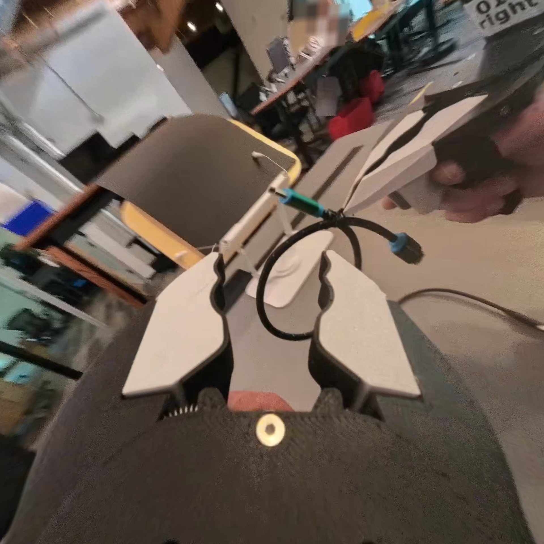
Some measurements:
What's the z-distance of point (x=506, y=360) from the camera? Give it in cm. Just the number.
23
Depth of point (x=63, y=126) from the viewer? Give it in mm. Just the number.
3324
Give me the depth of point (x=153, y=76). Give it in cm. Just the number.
384
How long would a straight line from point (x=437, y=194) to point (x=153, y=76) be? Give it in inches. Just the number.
210
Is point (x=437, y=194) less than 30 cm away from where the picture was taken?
Yes.
